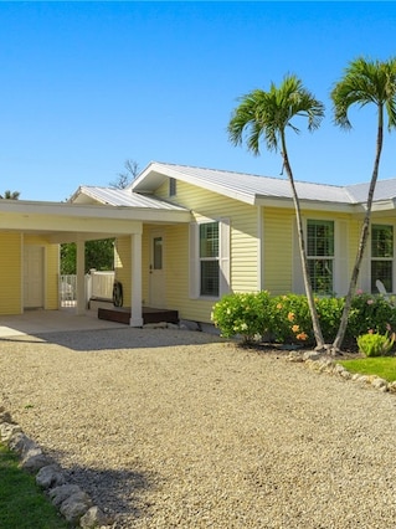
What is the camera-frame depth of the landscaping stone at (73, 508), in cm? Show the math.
Edges: (88, 495), (65, 519)
True size across the view ≈ 20.7 cm
Apparent size = √((88 − 65)² + (519 − 495)²) = 33 px
Focal length ≈ 530 px
Distance = focal length × true size ÷ apparent size = 530 × 20.7 ÷ 33 = 332.5 cm
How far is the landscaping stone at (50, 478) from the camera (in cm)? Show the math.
Edges: (35, 480), (64, 472)
True size across the view ≈ 21.3 cm
Apparent size = √((64 − 35)² + (480 − 472)²) = 30 px
Distance = focal length × true size ÷ apparent size = 530 × 21.3 ÷ 30 = 376.3 cm
